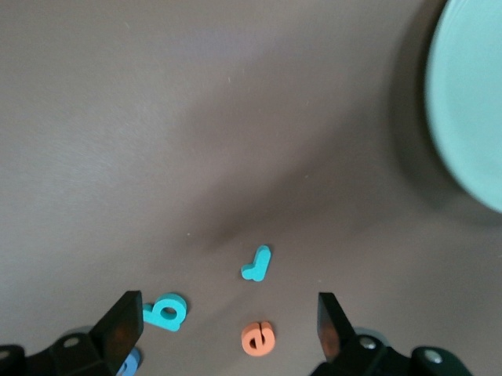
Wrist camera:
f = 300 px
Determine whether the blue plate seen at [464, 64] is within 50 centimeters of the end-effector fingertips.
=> yes
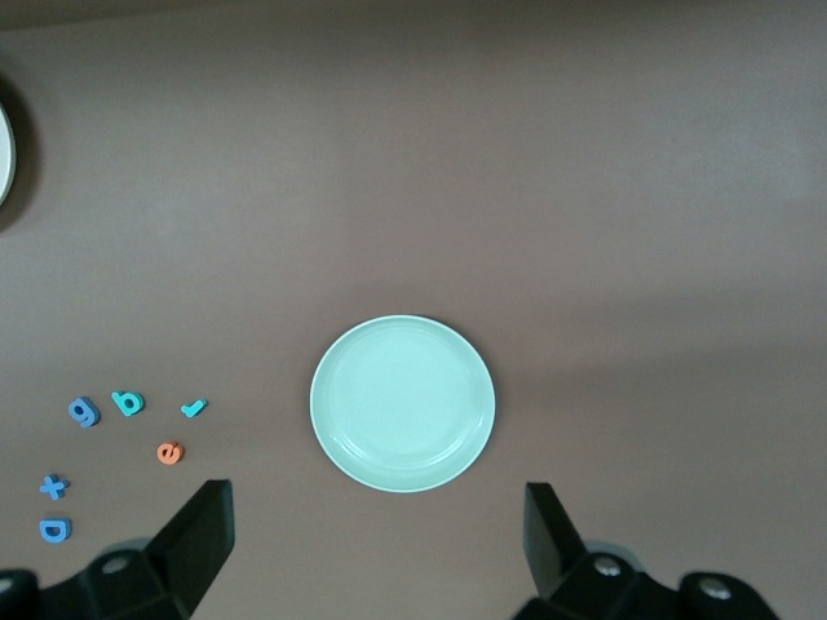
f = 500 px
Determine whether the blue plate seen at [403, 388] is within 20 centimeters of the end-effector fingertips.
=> no
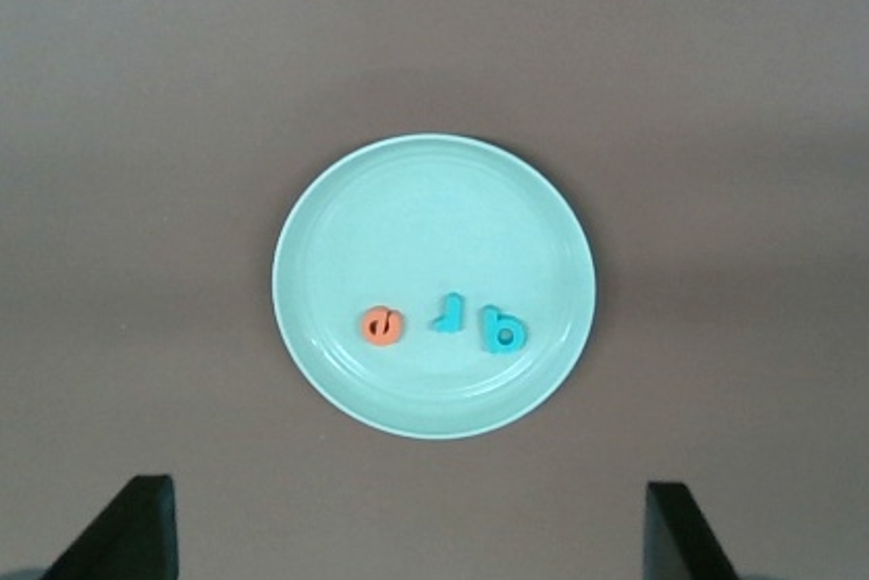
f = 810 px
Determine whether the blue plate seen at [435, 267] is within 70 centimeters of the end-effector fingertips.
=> yes
